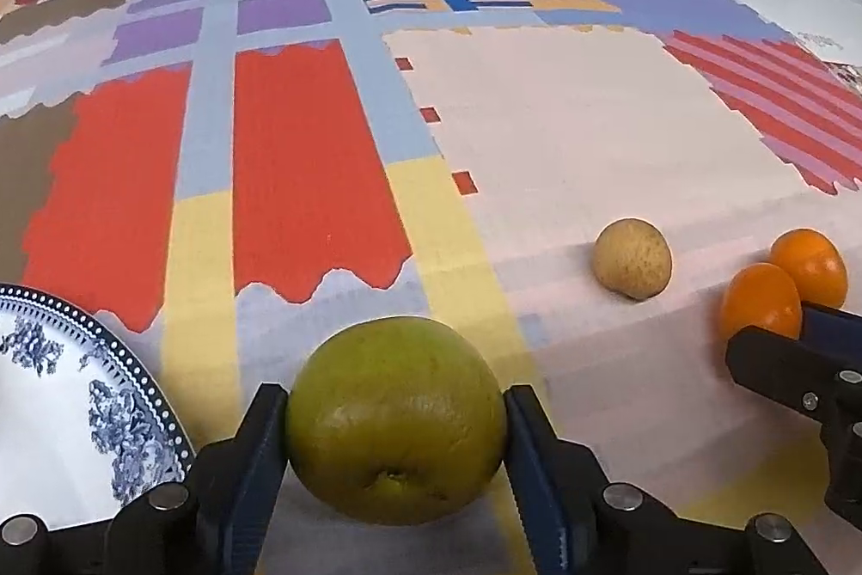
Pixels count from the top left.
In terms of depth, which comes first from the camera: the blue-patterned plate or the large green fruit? large green fruit
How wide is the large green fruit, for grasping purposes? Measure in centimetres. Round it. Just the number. 4
